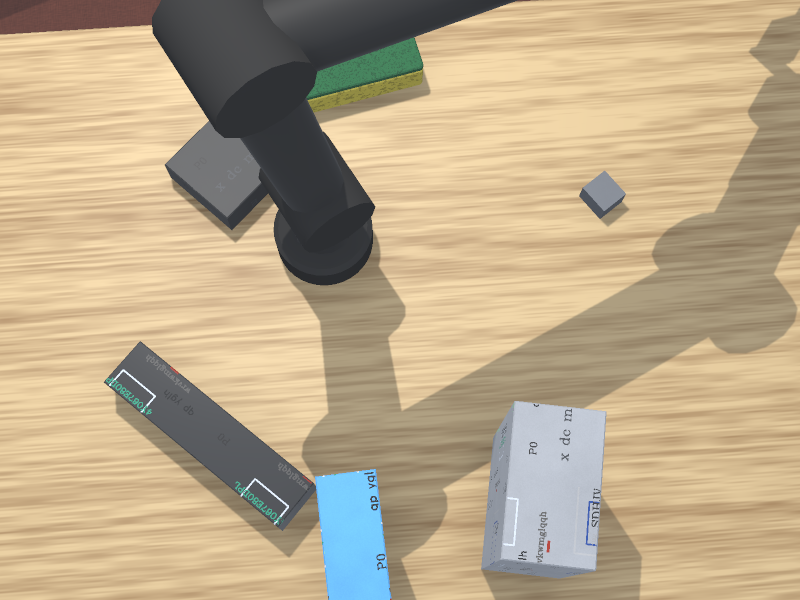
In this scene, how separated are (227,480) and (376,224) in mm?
239

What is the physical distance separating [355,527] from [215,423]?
20.1 cm

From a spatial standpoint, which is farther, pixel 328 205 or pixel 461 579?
pixel 461 579

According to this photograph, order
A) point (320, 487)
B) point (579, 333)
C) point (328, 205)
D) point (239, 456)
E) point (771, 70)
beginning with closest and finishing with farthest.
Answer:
point (320, 487), point (328, 205), point (239, 456), point (579, 333), point (771, 70)

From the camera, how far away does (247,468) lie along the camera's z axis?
0.818 meters

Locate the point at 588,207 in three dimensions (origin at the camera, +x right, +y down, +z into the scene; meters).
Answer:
(0.154, -0.075, 0.914)

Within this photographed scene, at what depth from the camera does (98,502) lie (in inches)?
33.35

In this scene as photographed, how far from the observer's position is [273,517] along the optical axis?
2.652 ft

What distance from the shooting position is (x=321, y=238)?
2.590ft

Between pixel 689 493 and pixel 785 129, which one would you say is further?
pixel 785 129

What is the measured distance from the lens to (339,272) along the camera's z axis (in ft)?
2.839

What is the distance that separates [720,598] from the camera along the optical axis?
2.730 ft

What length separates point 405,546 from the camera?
84.0 cm

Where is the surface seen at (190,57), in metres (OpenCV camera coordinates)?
(-0.102, -0.118, 0.545)

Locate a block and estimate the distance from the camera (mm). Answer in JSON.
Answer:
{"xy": [602, 194], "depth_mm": 898}

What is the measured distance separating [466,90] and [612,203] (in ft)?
0.518

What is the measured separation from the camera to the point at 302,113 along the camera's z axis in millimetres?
632

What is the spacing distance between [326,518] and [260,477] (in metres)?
0.161
